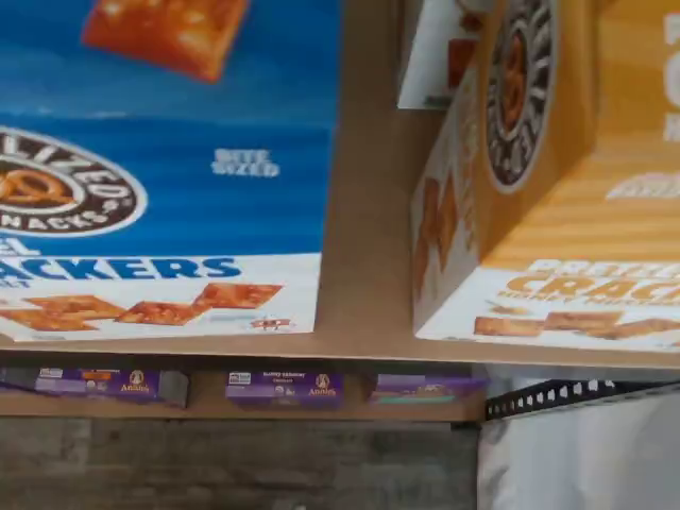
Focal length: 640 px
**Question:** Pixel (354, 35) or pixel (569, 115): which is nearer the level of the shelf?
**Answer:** Pixel (354, 35).

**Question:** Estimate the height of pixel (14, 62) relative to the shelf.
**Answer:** Approx. 22 centimeters.

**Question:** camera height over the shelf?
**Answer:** Approx. 32 centimeters.

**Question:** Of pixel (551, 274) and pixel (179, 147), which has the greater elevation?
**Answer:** Pixel (179, 147).

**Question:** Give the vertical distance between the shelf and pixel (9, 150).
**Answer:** Approx. 20 centimeters.

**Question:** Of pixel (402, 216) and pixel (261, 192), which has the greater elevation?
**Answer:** Pixel (261, 192).

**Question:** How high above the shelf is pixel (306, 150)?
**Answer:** Approx. 20 centimeters.

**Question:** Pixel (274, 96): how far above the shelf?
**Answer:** Approx. 21 centimeters.

